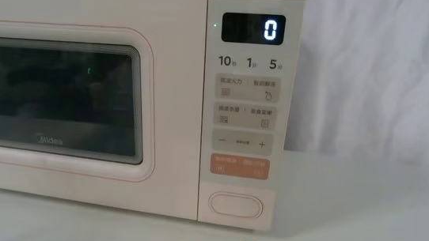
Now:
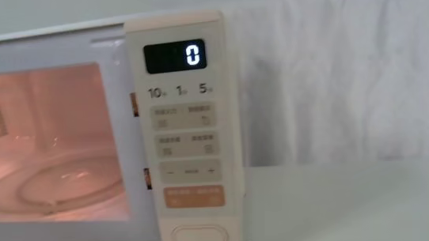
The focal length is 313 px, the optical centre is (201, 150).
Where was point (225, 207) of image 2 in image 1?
[266, 181]
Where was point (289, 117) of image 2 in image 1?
[319, 107]
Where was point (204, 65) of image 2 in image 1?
[280, 42]
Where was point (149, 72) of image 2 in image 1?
[223, 39]
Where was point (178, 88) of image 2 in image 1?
[249, 59]
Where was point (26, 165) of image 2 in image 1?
hidden
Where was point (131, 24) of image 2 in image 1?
out of view
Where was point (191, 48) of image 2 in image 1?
[271, 23]
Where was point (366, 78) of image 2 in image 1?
[404, 81]
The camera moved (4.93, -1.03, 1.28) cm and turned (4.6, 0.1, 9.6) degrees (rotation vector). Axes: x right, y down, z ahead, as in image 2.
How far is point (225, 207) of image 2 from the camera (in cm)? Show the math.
Same point in image 1: (266, 181)
Lens distortion: small
With the camera's turn undone = (266, 181) rotated by (-4.6, -0.1, -9.6) degrees = (272, 195)
Shift in x = 272 - 225 = 47 px
Pixels from centre = 272 - 201 = 71 px
Depth = (focal length * move right - pixels from centre * move ahead) / shift = (313 * 4.93 - 71 * 1.28) / 47 = (1543.09 - 90.88) / 47 = 1452.21 / 47 = 30.9 cm
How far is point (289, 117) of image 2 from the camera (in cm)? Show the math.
Same point in image 1: (319, 107)
Lens distortion: small
With the camera's turn undone = (319, 107) rotated by (-4.6, -0.1, -9.6) degrees = (311, 114)
Shift in x = 311 - 289 = 22 px
Pixels from centre = 311 - 201 = 110 px
Depth = (focal length * move right - pixels from centre * move ahead) / shift = (313 * 4.93 - 110 * 1.28) / 22 = (1543.09 - 140.8) / 22 = 1402.29 / 22 = 63.7 cm
